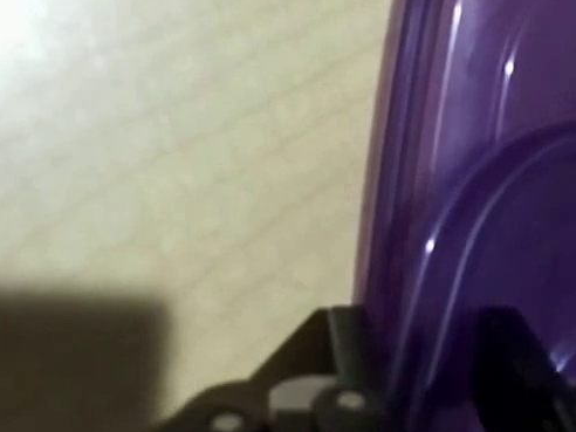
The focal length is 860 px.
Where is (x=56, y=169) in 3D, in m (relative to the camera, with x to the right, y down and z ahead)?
(-0.039, -0.008, 0.146)

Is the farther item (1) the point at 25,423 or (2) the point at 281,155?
(2) the point at 281,155

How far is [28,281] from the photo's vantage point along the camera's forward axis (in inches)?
5.71

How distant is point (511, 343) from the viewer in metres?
0.150

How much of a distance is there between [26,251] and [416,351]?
0.249 ft

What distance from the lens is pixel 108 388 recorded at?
15.4 cm

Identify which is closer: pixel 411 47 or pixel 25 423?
pixel 25 423

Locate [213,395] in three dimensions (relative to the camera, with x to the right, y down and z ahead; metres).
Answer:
(-0.011, 0.027, 0.126)

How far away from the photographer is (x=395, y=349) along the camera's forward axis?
0.549ft

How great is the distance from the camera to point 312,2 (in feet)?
0.552

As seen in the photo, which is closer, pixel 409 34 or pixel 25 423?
pixel 25 423

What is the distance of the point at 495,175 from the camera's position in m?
0.178

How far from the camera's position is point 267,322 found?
0.554 ft

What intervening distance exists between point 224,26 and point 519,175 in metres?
0.068

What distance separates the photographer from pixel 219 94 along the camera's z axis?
0.525 feet

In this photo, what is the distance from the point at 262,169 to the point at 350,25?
0.034 m

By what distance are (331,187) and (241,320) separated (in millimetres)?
32

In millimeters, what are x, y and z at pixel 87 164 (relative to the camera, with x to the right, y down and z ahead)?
(-35, -9, 149)

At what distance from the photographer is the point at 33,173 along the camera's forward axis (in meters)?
0.144
